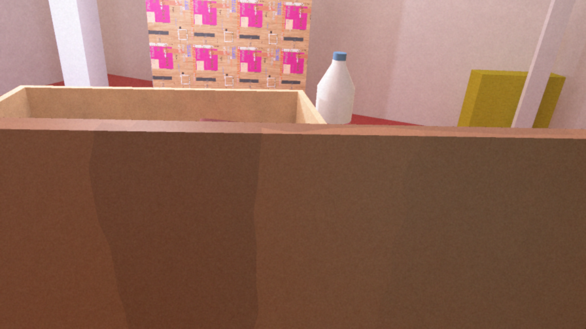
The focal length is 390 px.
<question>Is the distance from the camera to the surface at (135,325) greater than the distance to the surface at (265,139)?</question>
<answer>Yes.</answer>
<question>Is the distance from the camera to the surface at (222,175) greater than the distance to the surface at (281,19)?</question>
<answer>No.</answer>
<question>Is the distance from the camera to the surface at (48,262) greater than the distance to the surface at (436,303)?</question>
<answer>No.</answer>
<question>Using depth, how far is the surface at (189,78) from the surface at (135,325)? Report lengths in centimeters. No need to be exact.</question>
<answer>209 centimetres.</answer>
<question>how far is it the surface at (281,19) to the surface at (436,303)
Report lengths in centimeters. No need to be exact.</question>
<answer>206 centimetres.</answer>
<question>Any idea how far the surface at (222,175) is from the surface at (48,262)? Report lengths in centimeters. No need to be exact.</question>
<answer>14 centimetres.</answer>
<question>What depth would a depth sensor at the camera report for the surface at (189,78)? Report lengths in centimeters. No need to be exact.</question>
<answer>224 centimetres.</answer>
